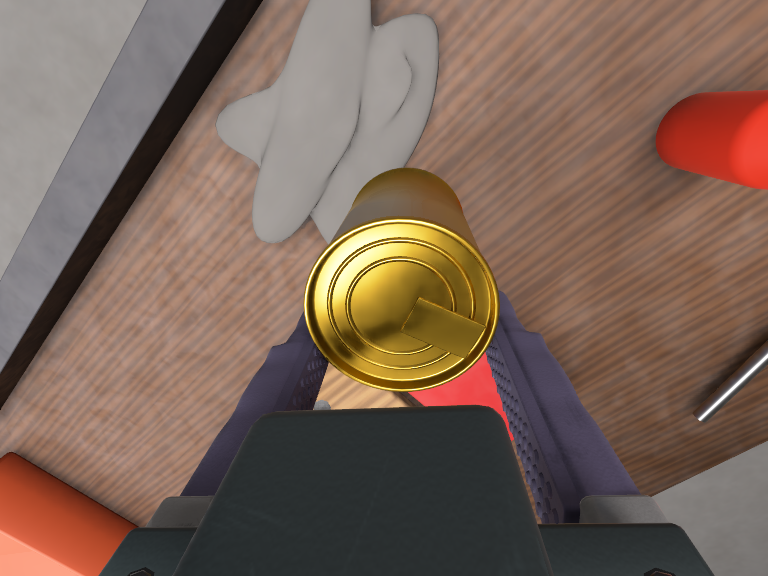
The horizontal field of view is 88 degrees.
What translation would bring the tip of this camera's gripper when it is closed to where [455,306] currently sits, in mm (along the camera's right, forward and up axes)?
(14, -41, 4)

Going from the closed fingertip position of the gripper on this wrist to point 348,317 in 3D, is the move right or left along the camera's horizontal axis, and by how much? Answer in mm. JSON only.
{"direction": "left", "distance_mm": 21}

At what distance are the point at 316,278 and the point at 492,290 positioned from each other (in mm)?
54

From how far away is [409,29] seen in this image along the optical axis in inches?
14.20

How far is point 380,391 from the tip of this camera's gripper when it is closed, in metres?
0.383

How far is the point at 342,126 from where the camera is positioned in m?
0.386

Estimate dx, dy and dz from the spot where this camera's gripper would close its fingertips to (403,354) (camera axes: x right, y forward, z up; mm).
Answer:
(-2, -32, -12)

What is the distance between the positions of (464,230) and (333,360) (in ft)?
0.202

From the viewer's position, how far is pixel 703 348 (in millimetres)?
480

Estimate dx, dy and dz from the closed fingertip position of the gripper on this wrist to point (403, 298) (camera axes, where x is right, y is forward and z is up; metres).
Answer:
(-0.003, -0.040, 0.007)

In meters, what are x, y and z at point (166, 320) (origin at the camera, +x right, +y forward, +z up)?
(-0.290, 0.535, -0.043)

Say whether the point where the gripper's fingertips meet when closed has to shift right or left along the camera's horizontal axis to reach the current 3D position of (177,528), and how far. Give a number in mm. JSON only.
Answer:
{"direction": "left", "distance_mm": 40}

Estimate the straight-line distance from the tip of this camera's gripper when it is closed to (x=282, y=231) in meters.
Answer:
0.301

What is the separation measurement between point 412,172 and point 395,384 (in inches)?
4.13

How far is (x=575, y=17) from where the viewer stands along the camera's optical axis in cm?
35.7

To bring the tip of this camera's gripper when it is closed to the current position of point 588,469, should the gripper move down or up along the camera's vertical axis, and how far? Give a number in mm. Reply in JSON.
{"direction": "down", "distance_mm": 24}

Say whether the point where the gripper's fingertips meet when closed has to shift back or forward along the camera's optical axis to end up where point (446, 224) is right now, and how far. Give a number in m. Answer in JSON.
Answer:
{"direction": "back", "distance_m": 0.047}

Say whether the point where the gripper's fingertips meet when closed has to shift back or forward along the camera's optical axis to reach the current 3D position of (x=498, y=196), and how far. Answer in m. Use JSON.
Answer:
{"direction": "forward", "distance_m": 0.260}

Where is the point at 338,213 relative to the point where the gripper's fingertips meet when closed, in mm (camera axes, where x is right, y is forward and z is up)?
(-58, 264, 91)

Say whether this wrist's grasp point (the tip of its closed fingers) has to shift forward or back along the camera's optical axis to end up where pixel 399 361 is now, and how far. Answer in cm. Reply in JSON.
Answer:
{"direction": "back", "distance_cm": 3.0}
